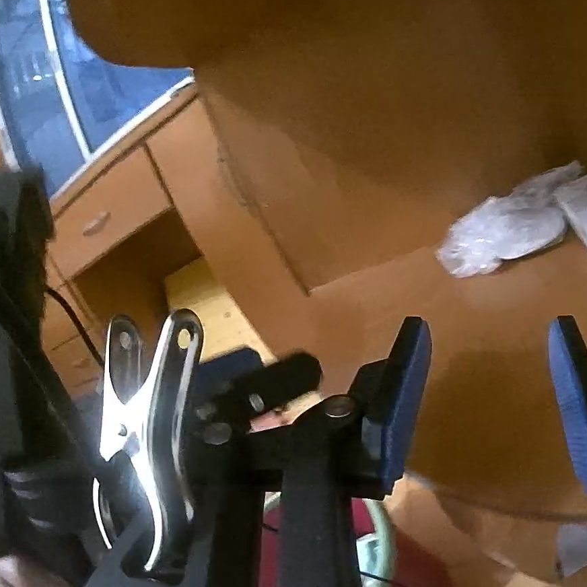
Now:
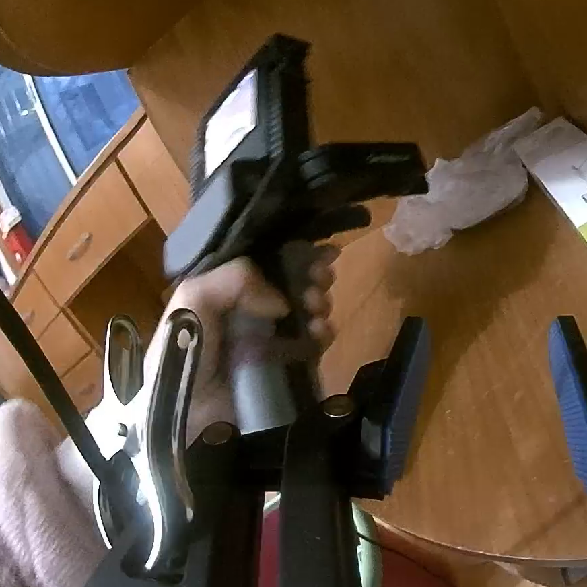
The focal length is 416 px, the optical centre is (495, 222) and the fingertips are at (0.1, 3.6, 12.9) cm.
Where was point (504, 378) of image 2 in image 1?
[531, 389]
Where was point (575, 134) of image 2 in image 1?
out of view
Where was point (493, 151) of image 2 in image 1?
[538, 194]
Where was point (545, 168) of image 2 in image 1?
[586, 217]
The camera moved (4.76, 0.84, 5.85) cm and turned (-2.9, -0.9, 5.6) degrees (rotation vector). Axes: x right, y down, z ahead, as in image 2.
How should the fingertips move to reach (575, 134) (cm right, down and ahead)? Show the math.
Same point in image 1: out of view, so can't triangulate
Depth: about 31.7 cm
Right of the camera: about 6.3 cm
Down from the camera: about -6.8 cm
From the fingertips = (right, down, depth) - fingertips = (6.3, -6.8, 31.7) - (0.1, 3.6, 12.9) = (6.2, -10.4, 18.8) cm
Between the fingers? no
